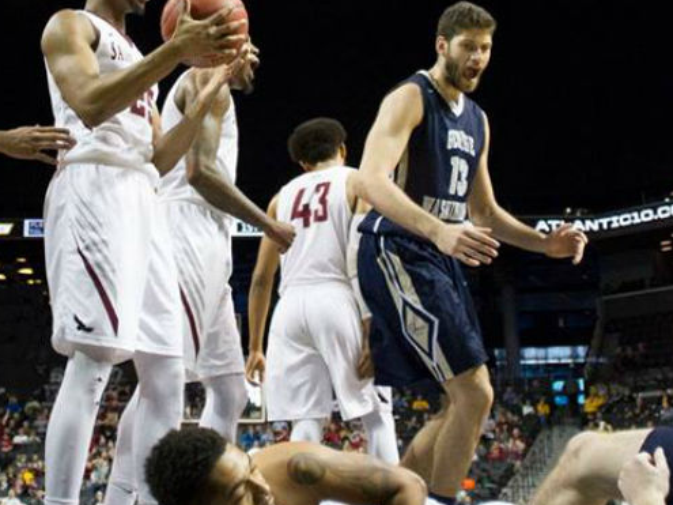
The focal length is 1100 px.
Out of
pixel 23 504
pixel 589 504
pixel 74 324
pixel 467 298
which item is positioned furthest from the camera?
pixel 23 504

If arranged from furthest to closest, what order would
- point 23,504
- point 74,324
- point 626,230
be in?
point 626,230 > point 23,504 > point 74,324

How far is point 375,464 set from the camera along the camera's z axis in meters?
2.79

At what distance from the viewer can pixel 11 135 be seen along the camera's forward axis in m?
3.23

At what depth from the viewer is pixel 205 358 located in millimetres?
4334

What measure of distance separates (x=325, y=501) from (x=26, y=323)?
1021 inches

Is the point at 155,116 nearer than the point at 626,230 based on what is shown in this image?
Yes

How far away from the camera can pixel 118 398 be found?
22380 mm

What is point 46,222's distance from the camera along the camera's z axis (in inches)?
144

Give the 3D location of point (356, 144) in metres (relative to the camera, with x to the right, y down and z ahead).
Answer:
(0.47, -2.42, 24.89)

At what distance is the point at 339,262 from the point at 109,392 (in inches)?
724

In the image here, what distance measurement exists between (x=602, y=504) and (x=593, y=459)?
0.13 meters

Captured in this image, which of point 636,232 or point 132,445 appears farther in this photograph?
point 636,232

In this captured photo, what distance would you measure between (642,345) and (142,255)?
2325 centimetres

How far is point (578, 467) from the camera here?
279cm

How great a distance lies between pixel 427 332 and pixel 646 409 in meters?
17.9

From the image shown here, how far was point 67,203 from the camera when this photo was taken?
3527 millimetres

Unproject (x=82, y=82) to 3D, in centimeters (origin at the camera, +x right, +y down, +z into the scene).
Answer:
(-76, -51, 338)

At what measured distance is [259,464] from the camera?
2.87m

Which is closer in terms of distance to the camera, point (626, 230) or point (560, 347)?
point (626, 230)

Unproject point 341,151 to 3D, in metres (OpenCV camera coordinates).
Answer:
(0.03, -0.50, 5.48)

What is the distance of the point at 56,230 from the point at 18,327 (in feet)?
82.5

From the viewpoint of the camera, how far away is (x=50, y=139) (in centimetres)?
318
